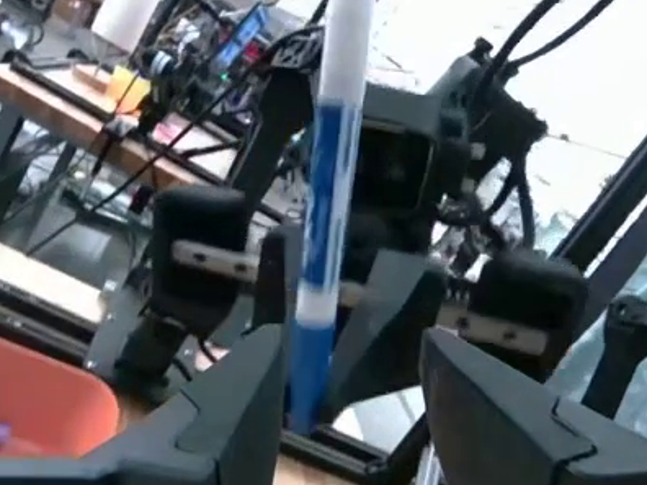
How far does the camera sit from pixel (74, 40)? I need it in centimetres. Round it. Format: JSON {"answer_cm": 445}
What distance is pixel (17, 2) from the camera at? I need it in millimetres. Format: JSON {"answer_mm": 4487}
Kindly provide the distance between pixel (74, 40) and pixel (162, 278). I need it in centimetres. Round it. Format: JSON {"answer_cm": 497}
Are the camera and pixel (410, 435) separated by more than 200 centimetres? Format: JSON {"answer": false}
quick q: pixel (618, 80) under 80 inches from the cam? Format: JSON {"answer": false}
